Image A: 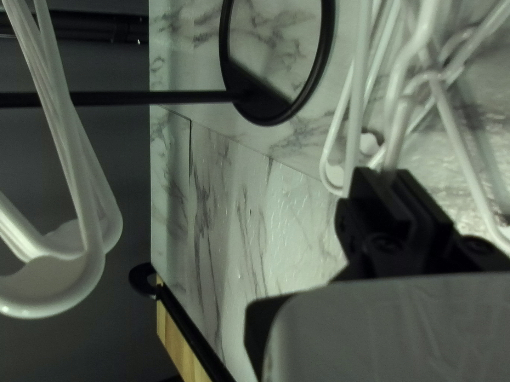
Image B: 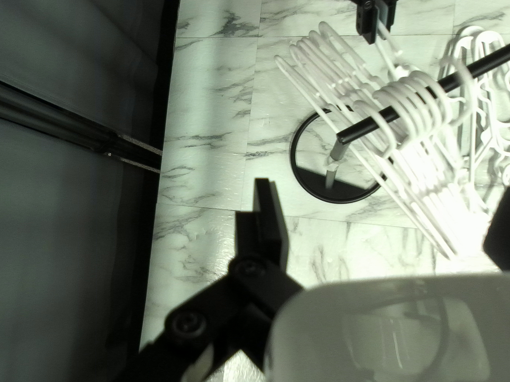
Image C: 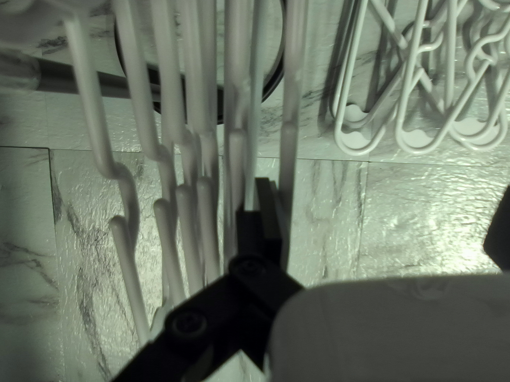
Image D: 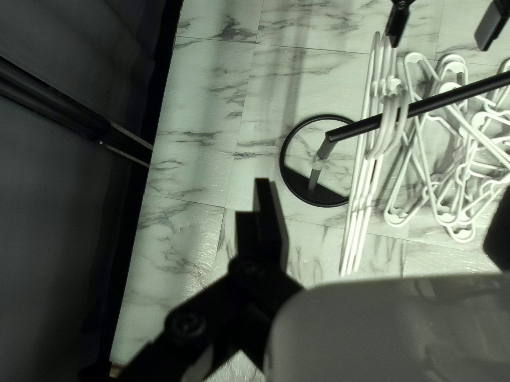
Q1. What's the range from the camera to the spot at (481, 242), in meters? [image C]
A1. 0.158 metres.

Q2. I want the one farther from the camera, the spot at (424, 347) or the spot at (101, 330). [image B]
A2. The spot at (101, 330).

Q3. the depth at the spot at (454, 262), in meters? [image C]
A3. 0.365 metres.

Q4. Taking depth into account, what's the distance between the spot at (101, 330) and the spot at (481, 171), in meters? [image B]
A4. 0.706 metres.

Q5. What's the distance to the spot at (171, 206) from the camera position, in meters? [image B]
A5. 0.684 metres.

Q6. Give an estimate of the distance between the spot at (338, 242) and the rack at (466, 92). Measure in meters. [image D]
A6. 0.375 metres.

